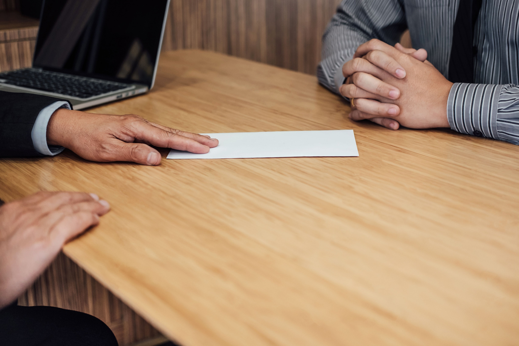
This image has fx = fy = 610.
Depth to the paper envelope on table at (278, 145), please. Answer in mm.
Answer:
700 mm
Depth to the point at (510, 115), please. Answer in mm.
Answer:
707 mm
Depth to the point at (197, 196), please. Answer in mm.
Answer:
599 mm
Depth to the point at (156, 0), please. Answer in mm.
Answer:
905 mm
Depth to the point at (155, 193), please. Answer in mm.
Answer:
606 mm
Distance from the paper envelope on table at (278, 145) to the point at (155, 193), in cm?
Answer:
16.5 cm
